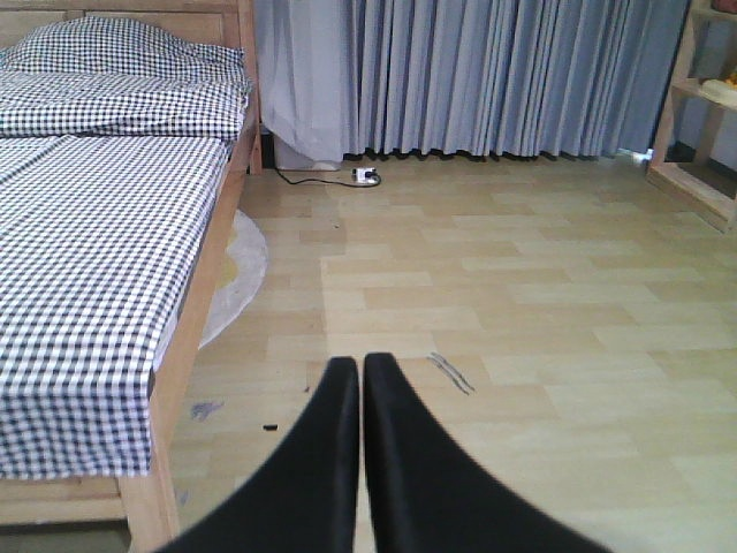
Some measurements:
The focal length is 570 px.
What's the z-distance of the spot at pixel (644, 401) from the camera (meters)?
Around 1.50 metres.
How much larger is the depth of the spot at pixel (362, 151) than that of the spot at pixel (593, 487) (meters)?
Around 1.59 metres.
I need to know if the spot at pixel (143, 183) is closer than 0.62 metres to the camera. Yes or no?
No.
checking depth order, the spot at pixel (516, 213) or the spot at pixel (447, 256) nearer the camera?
The spot at pixel (447, 256).
